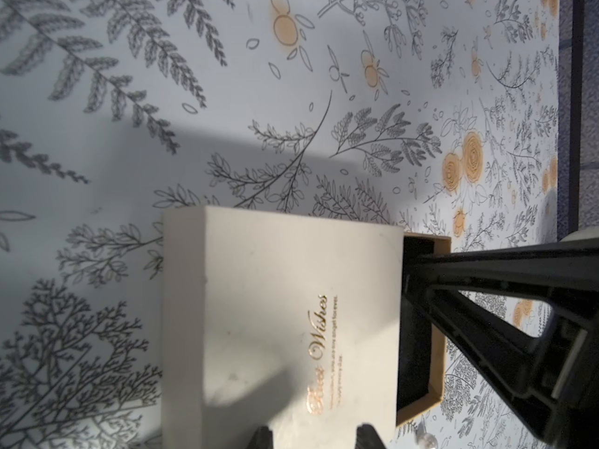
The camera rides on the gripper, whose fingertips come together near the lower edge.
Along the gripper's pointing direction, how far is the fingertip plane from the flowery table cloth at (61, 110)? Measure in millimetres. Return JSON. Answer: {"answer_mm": 34}
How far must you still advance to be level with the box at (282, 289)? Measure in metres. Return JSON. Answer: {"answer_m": 0.022}
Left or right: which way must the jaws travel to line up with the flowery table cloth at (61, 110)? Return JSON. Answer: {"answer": "left"}
